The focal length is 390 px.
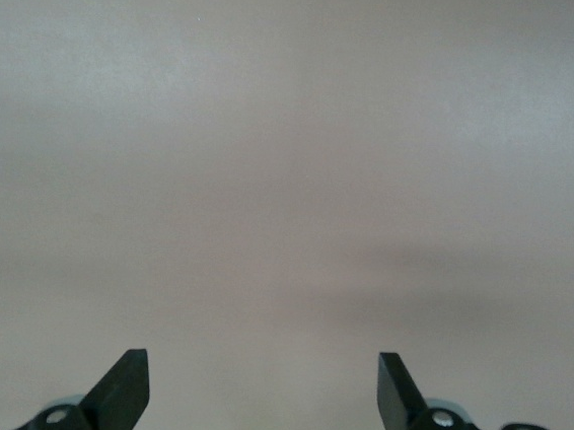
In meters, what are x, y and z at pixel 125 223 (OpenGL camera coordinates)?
(-0.238, -0.013, -0.578)

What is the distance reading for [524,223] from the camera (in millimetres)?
582

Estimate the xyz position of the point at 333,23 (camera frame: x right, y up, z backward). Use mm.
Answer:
(62, 259, -529)

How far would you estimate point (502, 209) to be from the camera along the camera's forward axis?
57.8cm

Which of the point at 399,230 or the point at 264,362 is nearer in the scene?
the point at 399,230

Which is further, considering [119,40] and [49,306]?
[49,306]

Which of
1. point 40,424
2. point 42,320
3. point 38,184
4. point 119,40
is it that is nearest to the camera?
point 40,424

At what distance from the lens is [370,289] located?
0.600 metres

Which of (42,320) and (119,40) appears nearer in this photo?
(119,40)

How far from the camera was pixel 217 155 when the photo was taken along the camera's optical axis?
0.562 meters

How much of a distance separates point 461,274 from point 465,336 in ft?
0.344

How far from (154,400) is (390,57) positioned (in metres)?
0.637

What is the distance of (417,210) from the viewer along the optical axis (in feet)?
1.897

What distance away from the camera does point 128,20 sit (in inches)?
20.69

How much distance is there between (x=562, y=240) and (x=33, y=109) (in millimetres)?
796

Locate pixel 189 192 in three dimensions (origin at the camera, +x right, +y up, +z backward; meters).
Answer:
(-0.142, 0.033, -0.571)

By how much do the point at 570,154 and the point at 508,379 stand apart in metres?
0.369

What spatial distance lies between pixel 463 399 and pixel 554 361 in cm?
15.8

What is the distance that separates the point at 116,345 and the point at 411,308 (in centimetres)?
46.5

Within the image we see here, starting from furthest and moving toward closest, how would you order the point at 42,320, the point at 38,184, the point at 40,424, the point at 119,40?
the point at 42,320
the point at 38,184
the point at 119,40
the point at 40,424

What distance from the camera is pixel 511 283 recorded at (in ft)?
1.969

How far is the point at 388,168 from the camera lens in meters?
0.567

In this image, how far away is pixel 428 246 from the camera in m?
0.589
